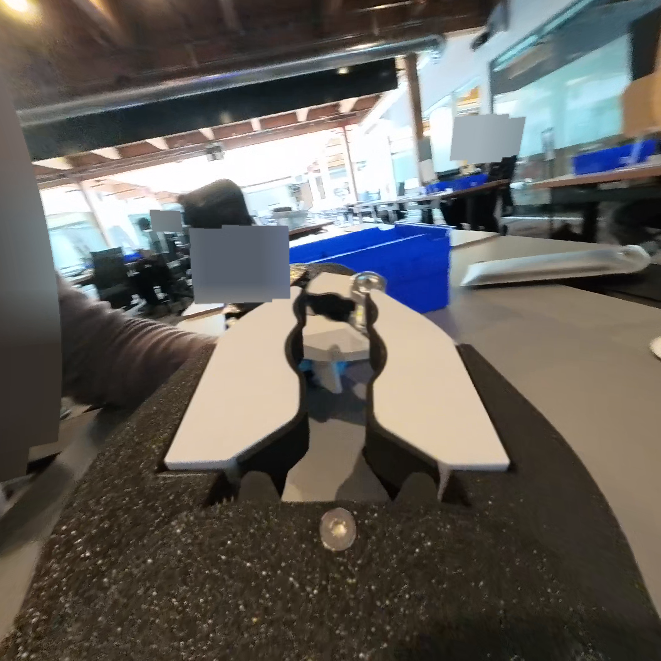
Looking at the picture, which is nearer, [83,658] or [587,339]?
[83,658]

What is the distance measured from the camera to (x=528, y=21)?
3.767 meters

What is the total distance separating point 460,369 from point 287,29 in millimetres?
5398

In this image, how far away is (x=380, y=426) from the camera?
0.070 m

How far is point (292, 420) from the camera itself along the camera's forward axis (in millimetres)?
71

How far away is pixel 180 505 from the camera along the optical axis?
0.188ft

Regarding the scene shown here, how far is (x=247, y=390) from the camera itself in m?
0.079

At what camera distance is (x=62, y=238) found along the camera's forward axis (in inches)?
198.11

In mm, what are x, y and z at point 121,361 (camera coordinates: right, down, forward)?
(-222, 31, 340)

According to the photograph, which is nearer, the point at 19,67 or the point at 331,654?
the point at 331,654

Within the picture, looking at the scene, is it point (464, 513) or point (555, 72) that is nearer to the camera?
point (464, 513)

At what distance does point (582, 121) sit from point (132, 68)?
219.86 inches

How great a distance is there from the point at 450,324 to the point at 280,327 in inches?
11.81

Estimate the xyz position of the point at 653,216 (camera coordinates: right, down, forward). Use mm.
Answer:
(1697, -602, 1551)

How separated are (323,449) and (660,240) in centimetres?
237.7

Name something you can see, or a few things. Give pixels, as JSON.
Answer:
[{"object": "bolt", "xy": [362, 302]}]

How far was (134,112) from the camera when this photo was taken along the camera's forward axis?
14.073ft

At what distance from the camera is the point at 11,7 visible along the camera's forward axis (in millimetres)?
2871
